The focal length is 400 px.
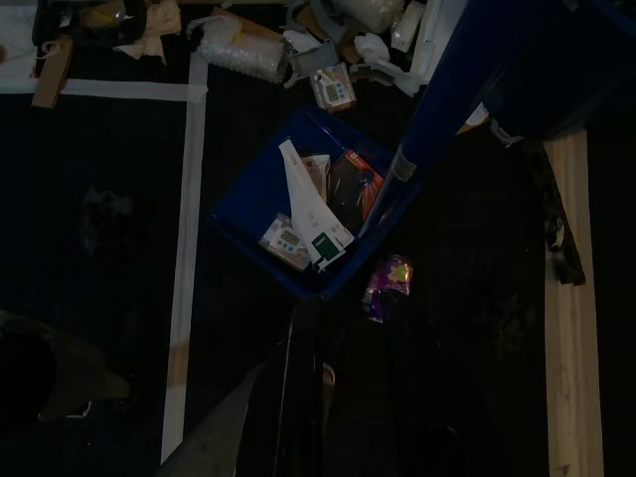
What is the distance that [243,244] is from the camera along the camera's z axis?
554 mm

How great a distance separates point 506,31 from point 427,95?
0.112ft

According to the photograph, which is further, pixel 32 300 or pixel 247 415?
pixel 32 300

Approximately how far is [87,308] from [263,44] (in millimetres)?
458

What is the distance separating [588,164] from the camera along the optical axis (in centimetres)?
56.7

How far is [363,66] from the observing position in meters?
0.56

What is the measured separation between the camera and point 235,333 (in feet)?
1.88

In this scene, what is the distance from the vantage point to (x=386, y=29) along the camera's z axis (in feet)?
1.87

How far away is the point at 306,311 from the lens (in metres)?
0.09

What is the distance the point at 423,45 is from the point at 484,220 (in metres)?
0.26

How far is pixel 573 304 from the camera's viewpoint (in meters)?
0.55

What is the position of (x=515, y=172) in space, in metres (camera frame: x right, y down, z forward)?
(0.279, -0.086, 0.561)

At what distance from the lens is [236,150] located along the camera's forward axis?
23.23 inches

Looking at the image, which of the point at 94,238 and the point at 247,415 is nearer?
the point at 247,415

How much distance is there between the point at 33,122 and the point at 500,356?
76.0 centimetres

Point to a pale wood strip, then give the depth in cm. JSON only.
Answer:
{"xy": [571, 299], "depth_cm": 54.8}

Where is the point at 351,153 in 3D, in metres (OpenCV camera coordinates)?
(0.050, -0.113, 0.568)

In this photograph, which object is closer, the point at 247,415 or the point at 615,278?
the point at 247,415
